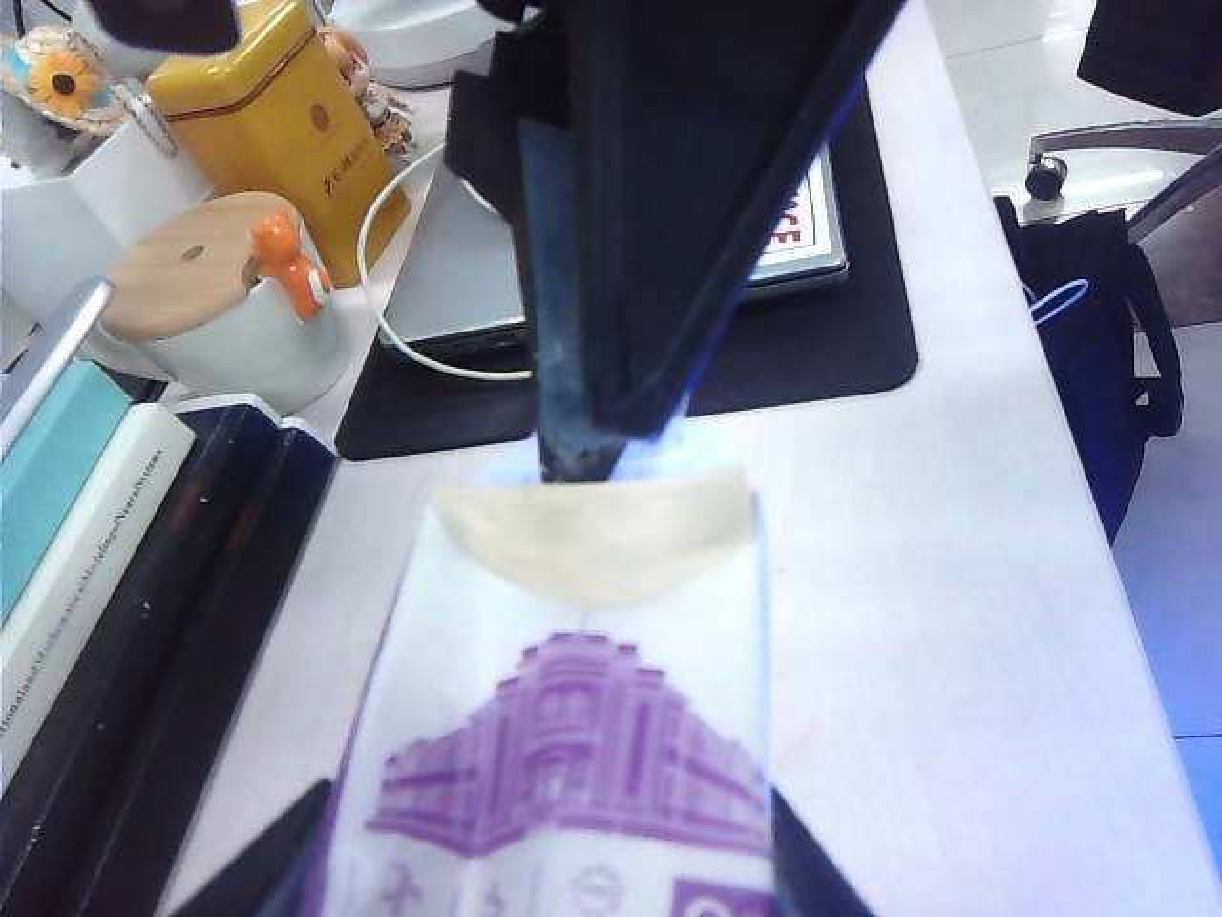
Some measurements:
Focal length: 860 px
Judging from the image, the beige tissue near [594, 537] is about 39 mm long.
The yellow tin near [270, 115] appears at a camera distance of 444 mm.
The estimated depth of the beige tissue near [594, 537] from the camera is 113 mm.
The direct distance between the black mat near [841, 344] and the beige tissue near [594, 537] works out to 279 mm.
